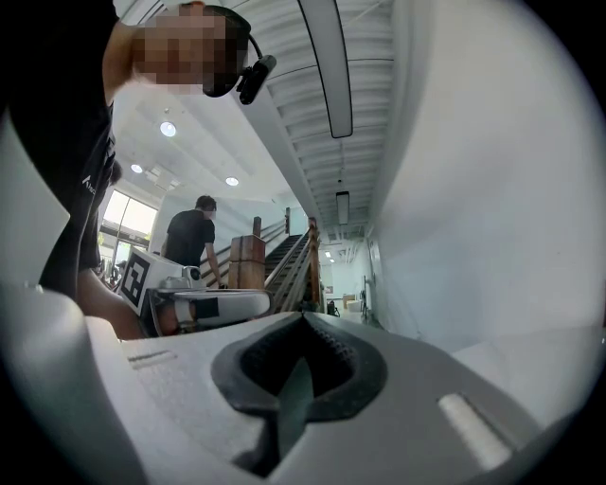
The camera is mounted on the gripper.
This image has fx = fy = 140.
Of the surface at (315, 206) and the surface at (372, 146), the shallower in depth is the surface at (372, 146).
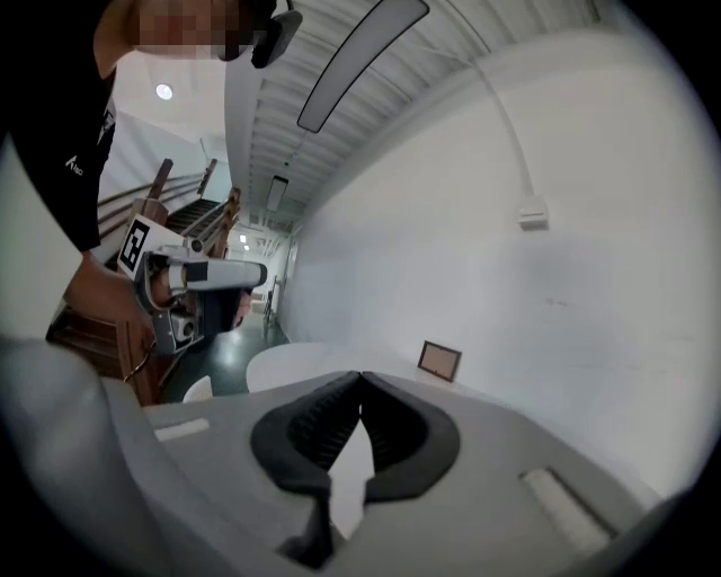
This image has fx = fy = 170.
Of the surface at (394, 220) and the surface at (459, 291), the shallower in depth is the surface at (459, 291).
